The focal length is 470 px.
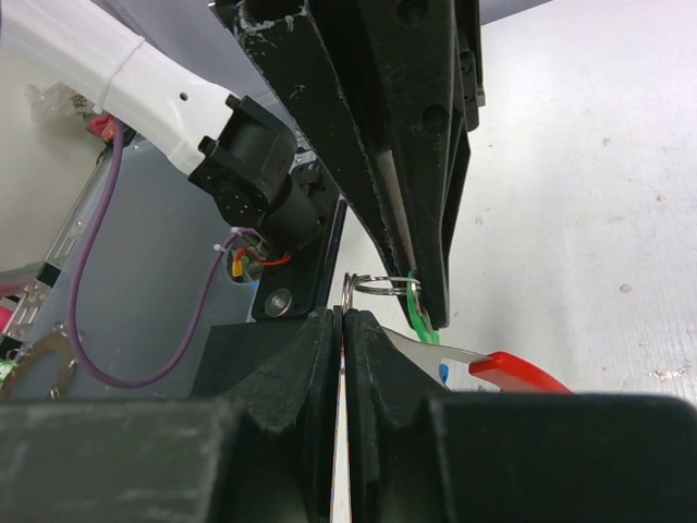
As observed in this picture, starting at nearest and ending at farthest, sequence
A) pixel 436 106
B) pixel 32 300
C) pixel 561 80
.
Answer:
pixel 436 106
pixel 561 80
pixel 32 300

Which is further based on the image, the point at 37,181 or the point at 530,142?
the point at 37,181

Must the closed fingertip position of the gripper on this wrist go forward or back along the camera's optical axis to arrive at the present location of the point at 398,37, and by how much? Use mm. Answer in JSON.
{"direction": "back", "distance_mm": 29}

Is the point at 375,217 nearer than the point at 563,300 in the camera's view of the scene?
Yes

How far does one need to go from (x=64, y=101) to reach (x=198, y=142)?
2.74 metres

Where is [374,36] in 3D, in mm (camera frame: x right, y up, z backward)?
(7, 58, -121)

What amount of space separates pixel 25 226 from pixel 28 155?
1.200 feet

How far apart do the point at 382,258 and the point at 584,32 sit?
0.44 metres

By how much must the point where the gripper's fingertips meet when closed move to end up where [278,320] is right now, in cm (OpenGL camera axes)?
(-6.4, -3.8, -30.1)

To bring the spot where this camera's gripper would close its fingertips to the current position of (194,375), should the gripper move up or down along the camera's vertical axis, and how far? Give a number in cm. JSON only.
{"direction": "down", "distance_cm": 9.4}

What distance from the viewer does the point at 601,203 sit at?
356 millimetres

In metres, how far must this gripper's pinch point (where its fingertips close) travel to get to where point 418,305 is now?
0.04

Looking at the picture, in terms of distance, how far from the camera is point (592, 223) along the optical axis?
0.35 m

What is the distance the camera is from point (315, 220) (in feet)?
1.54

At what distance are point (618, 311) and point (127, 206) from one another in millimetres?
690

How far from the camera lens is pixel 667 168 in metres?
0.34

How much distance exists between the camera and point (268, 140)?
39.3 cm

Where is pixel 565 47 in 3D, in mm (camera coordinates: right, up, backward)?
(217, 213, -465)

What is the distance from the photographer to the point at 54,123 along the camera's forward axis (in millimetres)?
2520

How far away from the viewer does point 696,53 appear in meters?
0.39

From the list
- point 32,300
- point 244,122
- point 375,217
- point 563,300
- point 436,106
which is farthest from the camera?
point 32,300

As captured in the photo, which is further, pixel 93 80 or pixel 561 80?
pixel 561 80

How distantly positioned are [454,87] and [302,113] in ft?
0.15

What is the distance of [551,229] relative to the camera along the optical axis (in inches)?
14.36

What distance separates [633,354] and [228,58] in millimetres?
636

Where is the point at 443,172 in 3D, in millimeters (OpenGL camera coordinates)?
(30, 28, -149)

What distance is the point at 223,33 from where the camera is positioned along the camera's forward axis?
65.3 centimetres
